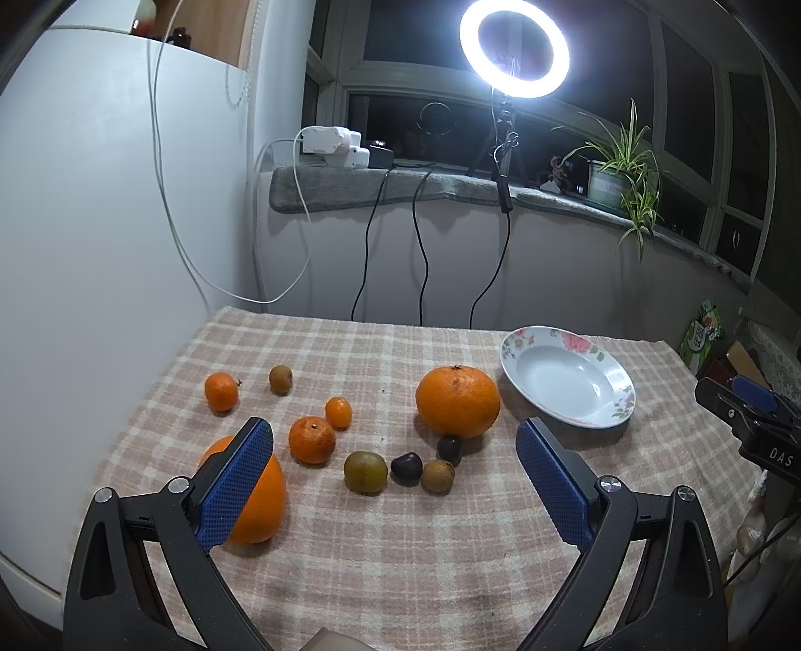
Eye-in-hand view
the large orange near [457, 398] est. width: 71 mm.
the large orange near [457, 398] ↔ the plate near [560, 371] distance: 193 mm.
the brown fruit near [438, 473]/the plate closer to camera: The brown fruit.
